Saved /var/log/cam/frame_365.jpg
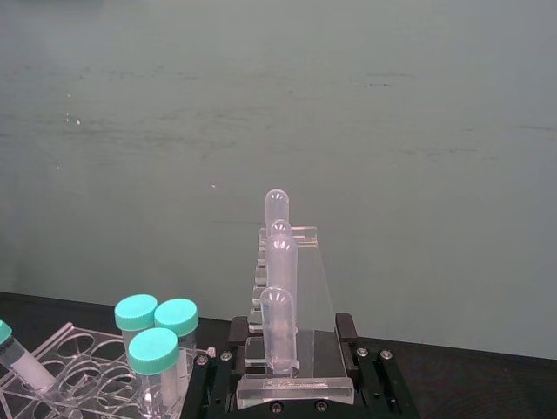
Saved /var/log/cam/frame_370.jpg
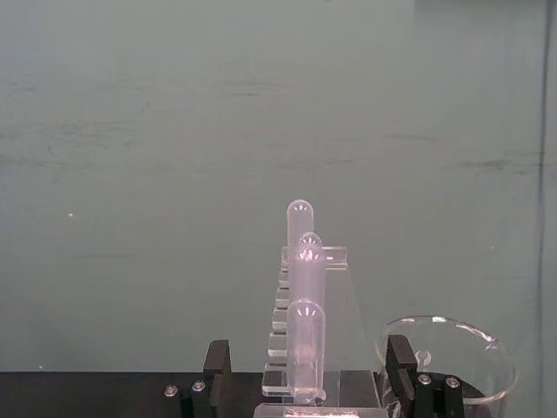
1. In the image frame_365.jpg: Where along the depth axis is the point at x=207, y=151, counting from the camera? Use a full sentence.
The range from the camera to the point at x=207, y=151 is 75.4 cm.
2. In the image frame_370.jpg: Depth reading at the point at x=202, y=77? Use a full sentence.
Relative to the camera, the point at x=202, y=77 sits at a depth of 66.9 cm.
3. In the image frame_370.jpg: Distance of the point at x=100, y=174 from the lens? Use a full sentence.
The camera sees the point at x=100, y=174 at a depth of 73.4 cm.
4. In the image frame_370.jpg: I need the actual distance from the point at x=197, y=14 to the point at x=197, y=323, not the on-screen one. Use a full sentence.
The point at x=197, y=323 lies at a distance from the point at x=197, y=14 of about 59.3 cm.
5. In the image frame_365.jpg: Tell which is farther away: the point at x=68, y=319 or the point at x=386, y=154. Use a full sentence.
Comparing the point at x=386, y=154 and the point at x=68, y=319, the more distant object is the point at x=386, y=154.
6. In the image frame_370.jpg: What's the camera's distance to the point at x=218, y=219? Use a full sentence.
From the lens, the point at x=218, y=219 is about 75.3 cm away.
